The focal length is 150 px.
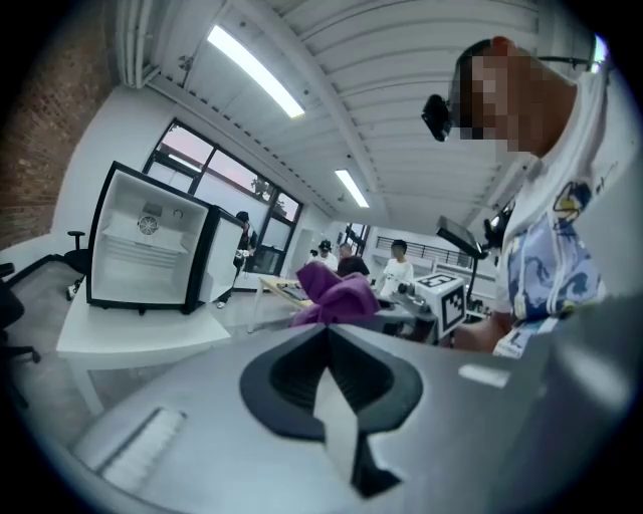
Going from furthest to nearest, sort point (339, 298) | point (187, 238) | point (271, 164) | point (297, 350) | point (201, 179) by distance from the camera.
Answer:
point (271, 164), point (201, 179), point (187, 238), point (339, 298), point (297, 350)

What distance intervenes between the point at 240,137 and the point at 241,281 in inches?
103.61

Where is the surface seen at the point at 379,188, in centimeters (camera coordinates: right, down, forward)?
(103.6, -115.2, 251.9)

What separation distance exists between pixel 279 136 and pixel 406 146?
182.7 centimetres

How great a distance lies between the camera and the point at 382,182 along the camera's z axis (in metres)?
2.421

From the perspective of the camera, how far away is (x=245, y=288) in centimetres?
284.2

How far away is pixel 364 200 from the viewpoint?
8.456ft

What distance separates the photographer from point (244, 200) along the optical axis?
108.39 inches

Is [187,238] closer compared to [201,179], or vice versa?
[187,238]

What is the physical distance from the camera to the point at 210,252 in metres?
0.500

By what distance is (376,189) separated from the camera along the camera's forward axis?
95.40 inches

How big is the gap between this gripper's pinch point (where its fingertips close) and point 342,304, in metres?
0.048

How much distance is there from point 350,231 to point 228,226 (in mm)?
3895

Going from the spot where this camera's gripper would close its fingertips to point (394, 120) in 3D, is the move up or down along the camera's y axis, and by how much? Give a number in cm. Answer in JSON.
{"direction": "up", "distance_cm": 146.3}

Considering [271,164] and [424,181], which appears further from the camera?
[271,164]

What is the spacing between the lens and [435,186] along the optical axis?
1.972 m

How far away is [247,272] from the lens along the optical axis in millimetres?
3065

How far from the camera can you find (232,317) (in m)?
1.828

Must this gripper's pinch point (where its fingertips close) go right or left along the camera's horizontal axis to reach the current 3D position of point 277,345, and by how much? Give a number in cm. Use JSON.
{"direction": "left", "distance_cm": 3.2}

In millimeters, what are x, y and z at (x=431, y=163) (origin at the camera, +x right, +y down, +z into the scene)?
(1459, -1185, 1586)

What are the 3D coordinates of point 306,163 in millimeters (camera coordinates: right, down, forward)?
(-273, -1657, 2578)

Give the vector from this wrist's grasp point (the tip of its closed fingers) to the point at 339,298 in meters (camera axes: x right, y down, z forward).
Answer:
(0.011, -0.004, 0.046)

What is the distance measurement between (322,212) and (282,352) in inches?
168.55

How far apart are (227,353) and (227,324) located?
6.997 ft

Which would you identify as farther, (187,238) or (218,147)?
(218,147)

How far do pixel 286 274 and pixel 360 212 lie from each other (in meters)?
2.562

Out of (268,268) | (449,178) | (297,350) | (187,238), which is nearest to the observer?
(297,350)
